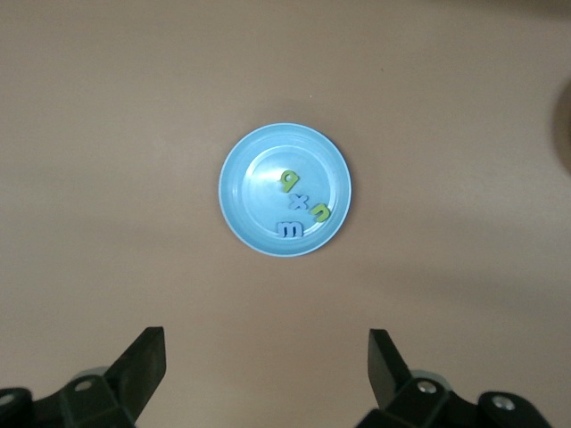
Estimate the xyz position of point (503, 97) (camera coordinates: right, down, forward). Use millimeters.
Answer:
(307, -172, 488)

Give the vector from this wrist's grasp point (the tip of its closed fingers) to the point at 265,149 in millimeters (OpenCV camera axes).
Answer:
(-25, -167, 366)

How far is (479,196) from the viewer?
505 millimetres

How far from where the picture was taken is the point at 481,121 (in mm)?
495

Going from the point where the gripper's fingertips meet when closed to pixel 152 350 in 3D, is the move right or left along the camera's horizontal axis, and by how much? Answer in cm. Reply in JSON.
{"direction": "left", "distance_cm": 4.3}

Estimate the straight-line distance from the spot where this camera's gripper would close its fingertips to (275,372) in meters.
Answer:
0.453

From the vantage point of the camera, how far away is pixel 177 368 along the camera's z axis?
0.596 metres

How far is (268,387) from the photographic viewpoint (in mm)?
577

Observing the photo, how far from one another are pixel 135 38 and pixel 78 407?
59.8 cm

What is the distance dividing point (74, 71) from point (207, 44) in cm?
23.2

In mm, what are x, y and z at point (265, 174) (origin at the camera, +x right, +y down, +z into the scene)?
(-35, -67, 537)

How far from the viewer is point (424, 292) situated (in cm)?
52.8

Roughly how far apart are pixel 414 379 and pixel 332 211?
1.376 feet

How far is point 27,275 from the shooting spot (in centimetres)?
61.5

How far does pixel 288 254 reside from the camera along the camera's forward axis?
0.523 m

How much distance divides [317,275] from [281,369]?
172mm

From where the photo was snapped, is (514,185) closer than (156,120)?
Yes

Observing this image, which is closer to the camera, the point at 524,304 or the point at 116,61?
the point at 524,304

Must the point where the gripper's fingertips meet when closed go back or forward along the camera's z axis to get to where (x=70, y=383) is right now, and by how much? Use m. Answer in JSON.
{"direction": "back", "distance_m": 0.059}

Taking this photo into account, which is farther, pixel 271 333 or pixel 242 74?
pixel 271 333

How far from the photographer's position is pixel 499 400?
0.096 metres

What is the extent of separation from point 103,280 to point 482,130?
653 mm

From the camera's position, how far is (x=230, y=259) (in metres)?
0.564

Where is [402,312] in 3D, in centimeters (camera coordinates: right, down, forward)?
(17.8, 14.7, 53.6)

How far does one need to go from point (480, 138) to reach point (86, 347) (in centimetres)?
73.7
